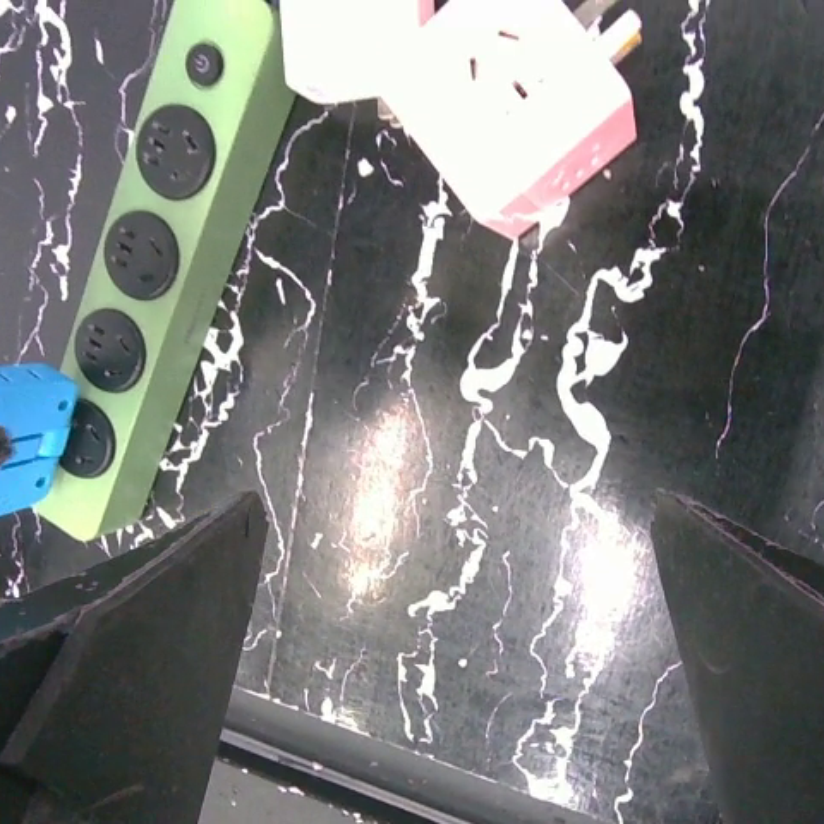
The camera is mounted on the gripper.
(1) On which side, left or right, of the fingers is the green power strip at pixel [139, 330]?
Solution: left
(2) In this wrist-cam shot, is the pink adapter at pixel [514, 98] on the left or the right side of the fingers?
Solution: right
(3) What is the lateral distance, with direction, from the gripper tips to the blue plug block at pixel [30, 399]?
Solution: 17.2 cm to the left
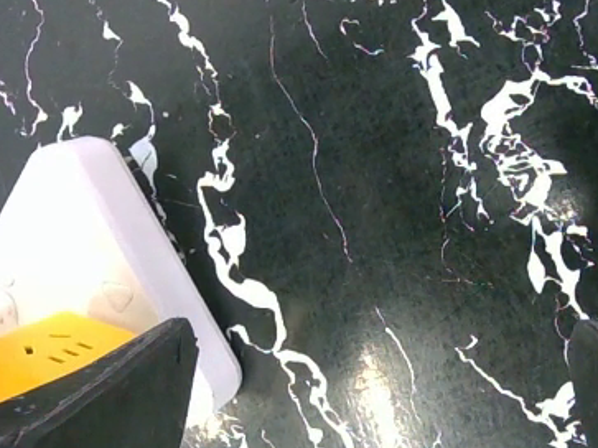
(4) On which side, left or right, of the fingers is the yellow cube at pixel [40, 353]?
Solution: left
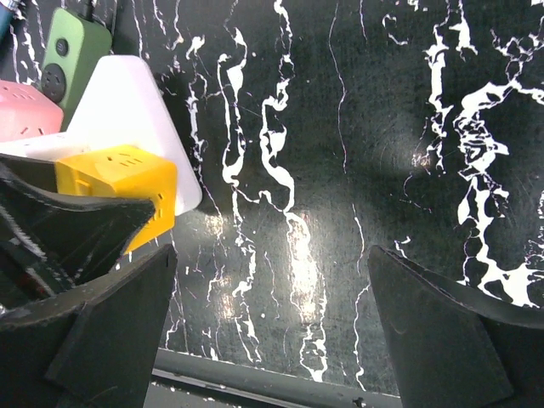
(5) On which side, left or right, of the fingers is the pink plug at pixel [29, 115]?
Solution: left
